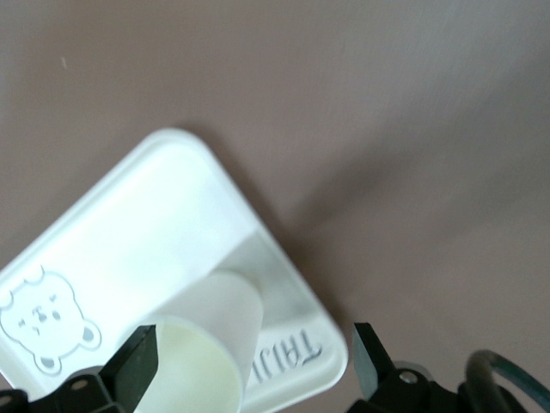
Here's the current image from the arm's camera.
Q: Is the gripper pointing at the tray at pixel [155, 216] tightly enough, meaning within 50 mm? Answer yes or no.
A: no
Q: Is the gripper pointing at the cup at pixel [207, 340] tightly enough, meaning within 15 mm? Answer yes or no.
A: no
Q: How far does the hand have to reach forward to get level with the cup at pixel [207, 340]?
A: The forward distance from the fingertips along the tool axis to the cup at pixel [207, 340] is 10 mm.
Q: Would the hand remain short of the tray at pixel [155, 216] following a 200 mm forward move along its axis? Answer yes or no.
A: no
